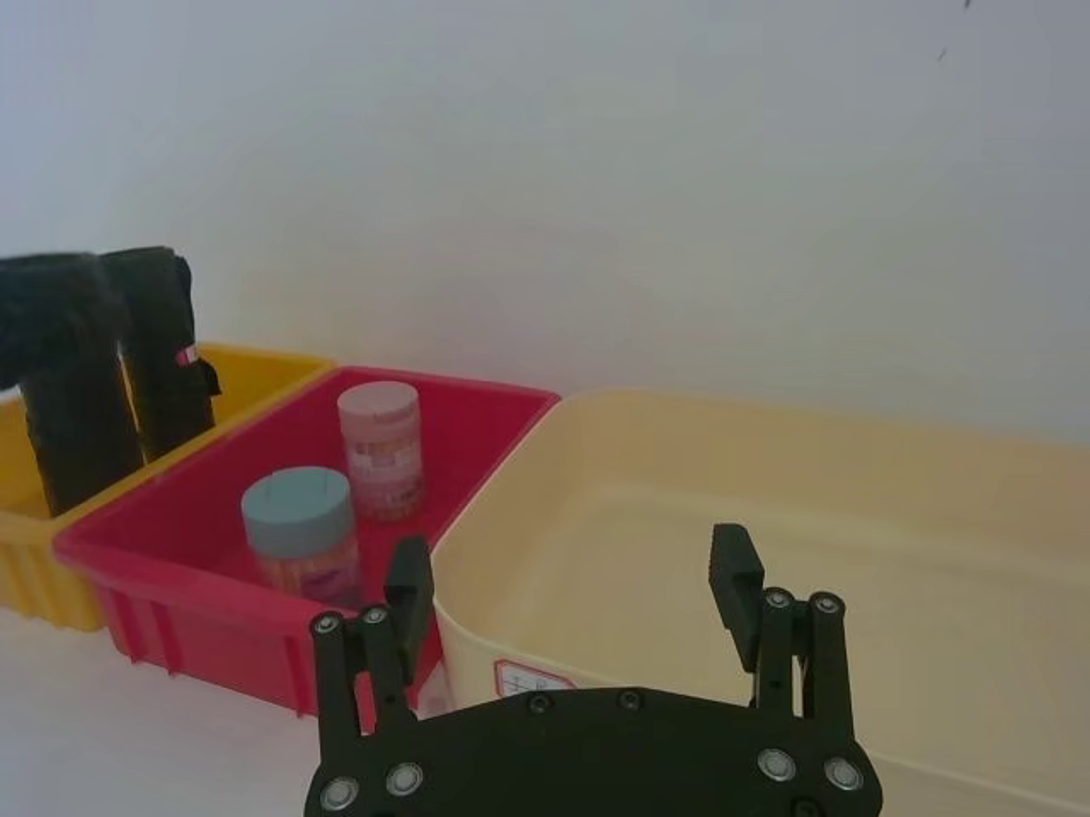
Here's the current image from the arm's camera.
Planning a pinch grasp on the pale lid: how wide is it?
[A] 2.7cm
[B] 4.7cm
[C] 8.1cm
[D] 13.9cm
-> [B] 4.7cm
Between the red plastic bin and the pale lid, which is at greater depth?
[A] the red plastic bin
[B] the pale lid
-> [B] the pale lid
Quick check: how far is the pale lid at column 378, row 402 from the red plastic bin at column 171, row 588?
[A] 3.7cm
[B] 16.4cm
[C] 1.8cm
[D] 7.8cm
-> [B] 16.4cm
